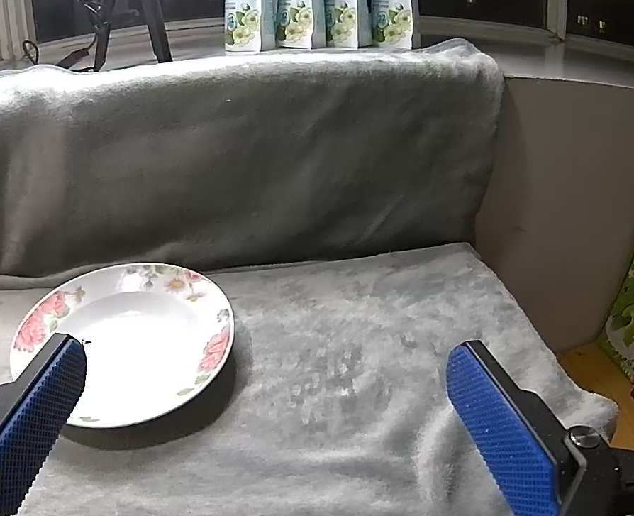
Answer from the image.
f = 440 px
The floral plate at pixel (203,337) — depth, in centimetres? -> 32.0 cm
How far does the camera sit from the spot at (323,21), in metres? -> 0.488 m
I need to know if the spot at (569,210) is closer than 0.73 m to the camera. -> yep
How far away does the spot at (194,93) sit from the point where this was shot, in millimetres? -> 338 mm
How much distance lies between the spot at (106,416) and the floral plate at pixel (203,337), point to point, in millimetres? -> 98 mm
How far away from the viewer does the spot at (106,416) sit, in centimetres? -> 24.9 cm
